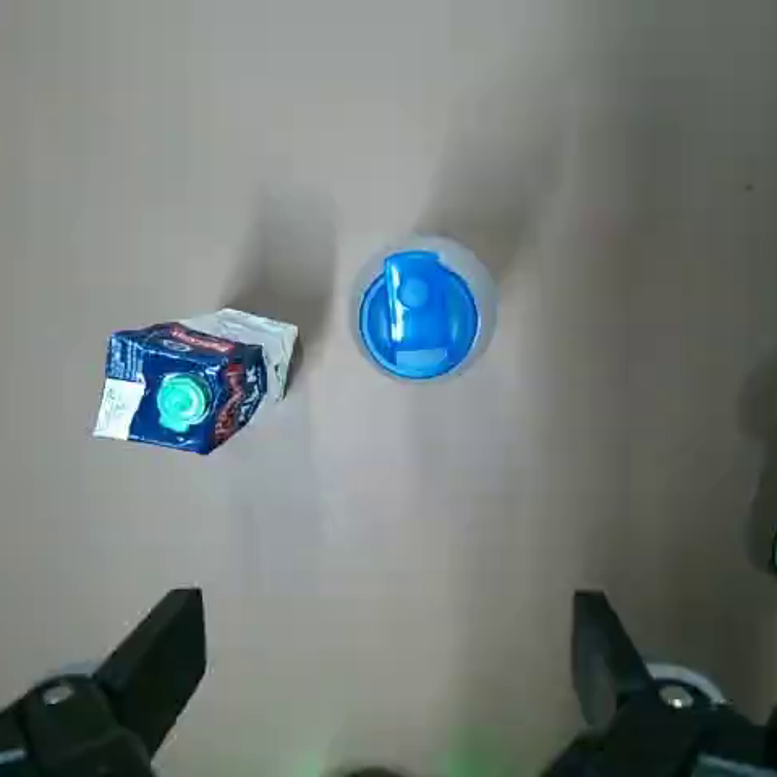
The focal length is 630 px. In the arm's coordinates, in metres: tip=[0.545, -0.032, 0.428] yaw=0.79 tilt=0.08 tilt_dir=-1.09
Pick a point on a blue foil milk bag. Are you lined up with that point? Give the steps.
Blue foil milk bag: at (186, 381)
Going straight down, the gripper lands at: (434, 359)
Error right in the image ≈ -0.150 m
Error up in the image ≈ 0.013 m (measured parallel to the ground, though from here the point appears below the landing spot)
Image right, in the arm's axes = (cos(yaw), sin(yaw)) = (cos(0.79), sin(0.79)) = (0.704, 0.710)
Image up, in the arm's axes = (-sin(yaw), cos(yaw)) = (-0.710, 0.704)
Move = error right × image right + error up × image up = -0.150 × (0.704, 0.710) + 0.013 × (-0.710, 0.704) = (-0.115, -0.097) m
New position = tip + move = (0.545, -0.032) + (-0.115, -0.097) = (0.430, -0.129) m
Distance to move = √((-0.115)² + (-0.097)²) = 0.150 m
Lined up (within 0.02 m)? 0.150 ≥ 0.02, so no
